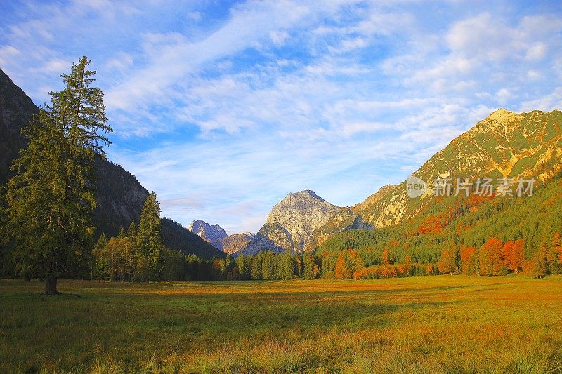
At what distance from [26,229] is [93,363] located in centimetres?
2278

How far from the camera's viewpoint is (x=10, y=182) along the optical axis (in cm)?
2611

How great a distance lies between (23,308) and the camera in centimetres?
1902

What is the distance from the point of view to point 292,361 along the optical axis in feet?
27.0

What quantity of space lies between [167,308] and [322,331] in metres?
13.3

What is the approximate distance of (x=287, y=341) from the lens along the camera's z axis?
12477 millimetres

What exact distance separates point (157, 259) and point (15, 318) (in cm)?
5577

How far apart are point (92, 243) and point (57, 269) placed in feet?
10.4

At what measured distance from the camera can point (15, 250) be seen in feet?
84.2

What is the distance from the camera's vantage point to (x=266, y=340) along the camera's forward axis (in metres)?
12.3

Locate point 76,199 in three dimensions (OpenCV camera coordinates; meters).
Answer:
(-18.20, 1.12, 28.47)

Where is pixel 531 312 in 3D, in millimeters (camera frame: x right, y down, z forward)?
(17822, 8949, 22797)

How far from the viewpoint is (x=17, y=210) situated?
2578 cm

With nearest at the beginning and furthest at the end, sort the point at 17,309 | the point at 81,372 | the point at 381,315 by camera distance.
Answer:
the point at 81,372
the point at 17,309
the point at 381,315

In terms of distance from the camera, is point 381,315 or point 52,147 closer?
point 381,315

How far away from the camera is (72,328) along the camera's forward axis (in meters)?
14.2

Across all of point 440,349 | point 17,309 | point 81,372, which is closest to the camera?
point 81,372

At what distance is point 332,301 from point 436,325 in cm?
1723

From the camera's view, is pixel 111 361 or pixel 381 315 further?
pixel 381 315

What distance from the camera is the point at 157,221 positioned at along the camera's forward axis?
69062mm

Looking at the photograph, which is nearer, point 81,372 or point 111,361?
point 81,372

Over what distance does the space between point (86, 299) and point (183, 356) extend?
70.1ft

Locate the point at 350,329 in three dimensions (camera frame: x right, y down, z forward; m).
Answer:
(3.53, 7.19, 16.16)
